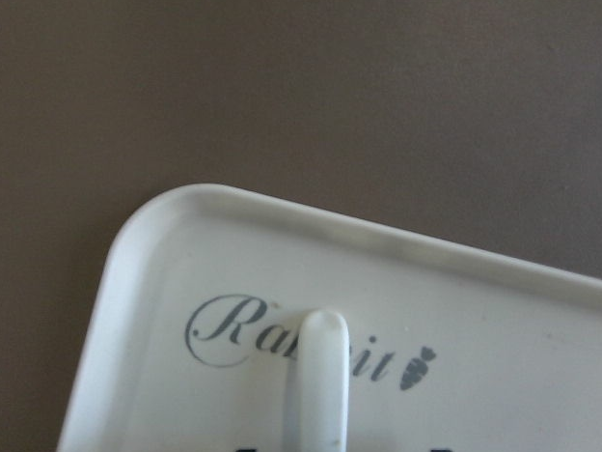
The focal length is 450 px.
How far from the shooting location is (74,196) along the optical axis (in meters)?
0.167

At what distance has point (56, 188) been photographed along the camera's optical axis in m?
0.168

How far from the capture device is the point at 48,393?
0.165 metres

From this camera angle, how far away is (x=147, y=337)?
160mm

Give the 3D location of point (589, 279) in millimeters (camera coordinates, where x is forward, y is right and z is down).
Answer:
(151, 98, 18)

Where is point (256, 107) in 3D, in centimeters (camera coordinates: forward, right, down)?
(16.5, -1.7, -4.4)

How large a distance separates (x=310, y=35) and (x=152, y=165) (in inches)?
2.98

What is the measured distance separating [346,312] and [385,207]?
0.040 meters

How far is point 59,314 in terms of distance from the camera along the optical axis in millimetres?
166

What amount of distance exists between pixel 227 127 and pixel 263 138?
1.4cm

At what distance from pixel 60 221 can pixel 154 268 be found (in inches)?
1.66

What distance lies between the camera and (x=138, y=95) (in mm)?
167

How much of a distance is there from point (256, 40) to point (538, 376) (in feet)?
0.514

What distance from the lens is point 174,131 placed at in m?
0.166

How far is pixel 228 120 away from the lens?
0.165m

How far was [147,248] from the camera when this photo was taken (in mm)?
157

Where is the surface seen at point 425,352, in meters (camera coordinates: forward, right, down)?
(0.156, 0.044, 0.044)

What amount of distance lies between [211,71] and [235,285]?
0.079 m
